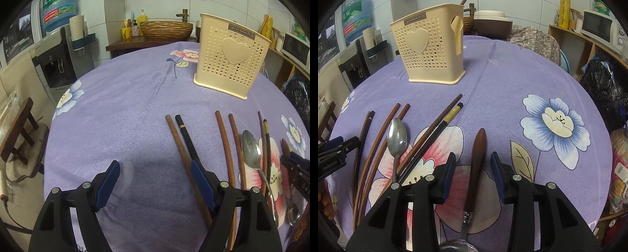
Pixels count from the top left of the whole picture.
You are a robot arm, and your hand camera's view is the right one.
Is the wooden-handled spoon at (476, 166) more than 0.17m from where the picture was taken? Nope.
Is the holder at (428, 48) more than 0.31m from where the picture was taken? Nope.
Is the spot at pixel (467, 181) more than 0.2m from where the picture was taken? Nope.
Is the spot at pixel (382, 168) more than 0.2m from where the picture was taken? Nope.
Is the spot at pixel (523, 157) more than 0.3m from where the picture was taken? Nope.
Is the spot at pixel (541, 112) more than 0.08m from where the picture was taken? Yep.
